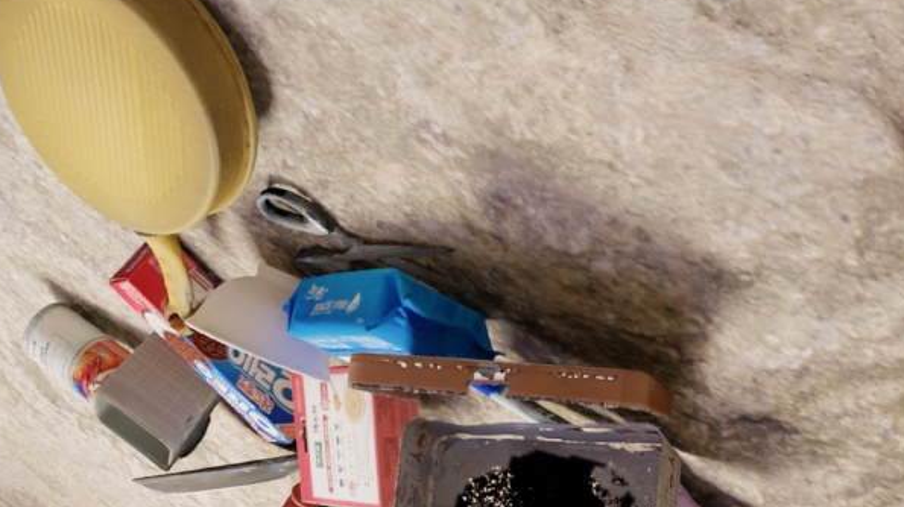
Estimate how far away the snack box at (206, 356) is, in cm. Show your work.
Edge pixels: (116, 270), (293, 445)
Physical size across the view ≈ 21.4 cm
Apparent size = √((293 - 116)² + (445 - 270)²) = 249 px
Focal length ≈ 1390 px
Distance from the camera = focal length × physical size / apparent size = 1390 × 21.4 / 249 = 119.5 cm
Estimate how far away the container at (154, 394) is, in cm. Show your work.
Edge pixels: (116, 367), (195, 447)
Physical size across the view ≈ 10.4 cm
Apparent size = √((195 - 116)² + (447 - 367)²) = 112 px
Distance from the camera = focal length × physical size / apparent size = 1390 × 10.4 / 112 = 129.1 cm
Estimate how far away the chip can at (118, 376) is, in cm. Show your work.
Edge pixels: (47, 305), (200, 442)
Physical size across the view ≈ 21.1 cm
Apparent size = √((200 - 47)² + (442 - 305)²) = 205 px
Distance from the camera = focal length × physical size / apparent size = 1390 × 21.1 / 205 = 143.1 cm
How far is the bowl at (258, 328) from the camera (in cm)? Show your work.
Edge pixels: (198, 304), (332, 362)
Physical size across the view ≈ 11.0 cm
Apparent size = √((332 - 198)² + (362 - 304)²) = 146 px
Distance from the camera = focal length × physical size / apparent size = 1390 × 11.0 / 146 = 104.7 cm
